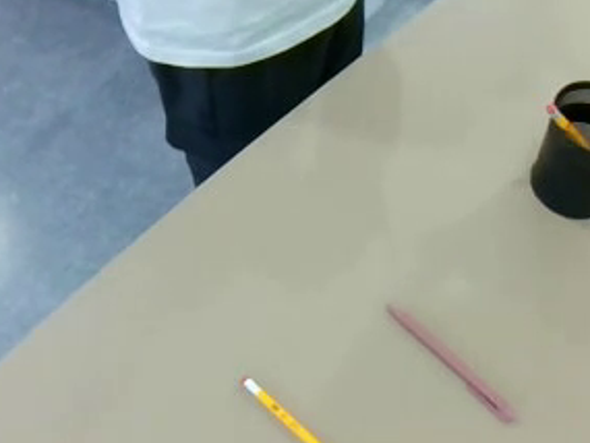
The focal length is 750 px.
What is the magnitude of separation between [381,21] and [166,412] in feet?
5.57

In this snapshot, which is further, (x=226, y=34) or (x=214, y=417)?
(x=226, y=34)

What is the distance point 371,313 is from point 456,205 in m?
0.14

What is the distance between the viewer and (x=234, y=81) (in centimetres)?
96.4

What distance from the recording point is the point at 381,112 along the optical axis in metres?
0.75

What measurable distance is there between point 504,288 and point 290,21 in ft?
1.49

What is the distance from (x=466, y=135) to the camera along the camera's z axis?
2.393 feet

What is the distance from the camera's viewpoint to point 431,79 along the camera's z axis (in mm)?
771

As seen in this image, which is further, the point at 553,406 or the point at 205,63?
the point at 205,63

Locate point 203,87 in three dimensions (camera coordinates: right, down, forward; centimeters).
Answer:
(-11.7, -17.6, 97.1)

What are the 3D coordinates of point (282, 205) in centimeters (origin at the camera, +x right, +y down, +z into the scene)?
(-1.1, -1.5, 69.6)

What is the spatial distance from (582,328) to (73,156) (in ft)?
5.30

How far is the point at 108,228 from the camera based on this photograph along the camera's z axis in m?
1.83

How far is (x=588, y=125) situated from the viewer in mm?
659

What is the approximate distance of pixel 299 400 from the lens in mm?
594

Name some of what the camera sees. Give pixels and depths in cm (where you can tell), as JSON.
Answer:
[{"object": "dark red pen", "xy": [450, 363], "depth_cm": 60.2}, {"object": "black mesh pen holder", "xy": [586, 150]}]

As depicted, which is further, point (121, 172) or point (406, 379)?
point (121, 172)

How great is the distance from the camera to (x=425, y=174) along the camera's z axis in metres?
0.71
